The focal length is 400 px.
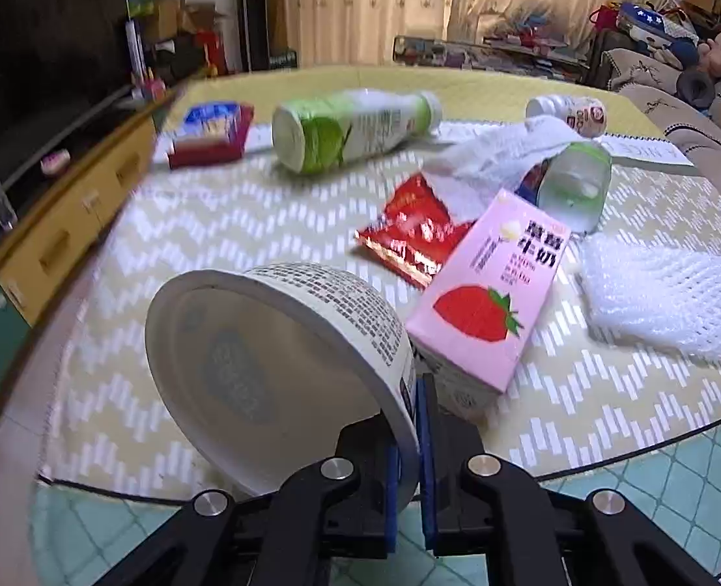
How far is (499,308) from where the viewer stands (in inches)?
6.43

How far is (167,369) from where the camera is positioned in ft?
0.374

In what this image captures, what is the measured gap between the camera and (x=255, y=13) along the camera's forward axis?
1.897m

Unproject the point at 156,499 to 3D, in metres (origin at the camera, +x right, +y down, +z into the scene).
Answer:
(-0.092, 0.090, 0.143)

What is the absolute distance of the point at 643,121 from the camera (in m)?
0.411

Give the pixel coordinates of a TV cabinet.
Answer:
(34,255)

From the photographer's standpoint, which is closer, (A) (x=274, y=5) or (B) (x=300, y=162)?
(B) (x=300, y=162)

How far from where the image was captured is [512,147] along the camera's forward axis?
0.940ft

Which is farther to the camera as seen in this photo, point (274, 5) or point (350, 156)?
point (274, 5)

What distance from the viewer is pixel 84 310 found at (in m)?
0.213

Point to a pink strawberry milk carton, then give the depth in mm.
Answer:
(490, 294), 168 mm

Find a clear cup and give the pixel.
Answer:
[578, 183]

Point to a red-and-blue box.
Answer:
[210,131]

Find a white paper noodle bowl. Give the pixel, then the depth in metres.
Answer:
[275,372], 0.123 metres

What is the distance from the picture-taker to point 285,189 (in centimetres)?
29.4

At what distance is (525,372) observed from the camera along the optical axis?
187 mm

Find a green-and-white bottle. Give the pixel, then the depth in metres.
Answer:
[353, 128], 0.288 metres

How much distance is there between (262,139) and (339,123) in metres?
0.111

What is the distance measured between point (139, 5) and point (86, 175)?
114.4cm

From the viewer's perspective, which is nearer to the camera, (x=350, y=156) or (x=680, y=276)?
(x=680, y=276)

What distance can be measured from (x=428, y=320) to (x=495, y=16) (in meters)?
3.039

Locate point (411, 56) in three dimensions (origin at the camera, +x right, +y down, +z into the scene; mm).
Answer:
(301, -1562, 2304)

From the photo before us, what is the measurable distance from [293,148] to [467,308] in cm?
19.4
